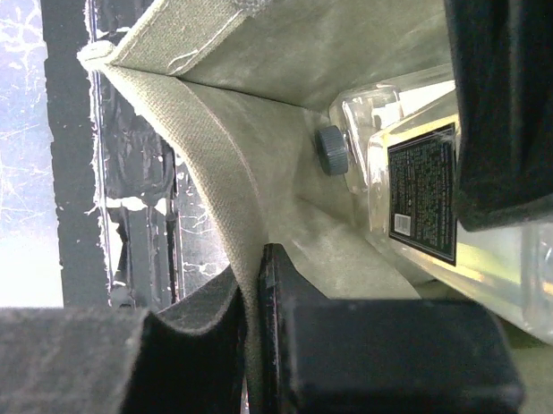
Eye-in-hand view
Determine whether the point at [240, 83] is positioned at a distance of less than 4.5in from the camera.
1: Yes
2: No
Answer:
2
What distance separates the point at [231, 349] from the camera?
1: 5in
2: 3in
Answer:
2
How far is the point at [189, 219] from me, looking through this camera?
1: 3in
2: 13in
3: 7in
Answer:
2
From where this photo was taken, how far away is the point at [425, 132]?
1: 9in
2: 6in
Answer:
2
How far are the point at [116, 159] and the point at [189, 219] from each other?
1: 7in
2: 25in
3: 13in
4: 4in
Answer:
4
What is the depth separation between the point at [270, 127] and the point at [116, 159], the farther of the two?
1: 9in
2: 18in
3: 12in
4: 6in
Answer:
4
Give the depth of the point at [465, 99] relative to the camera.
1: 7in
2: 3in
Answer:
2
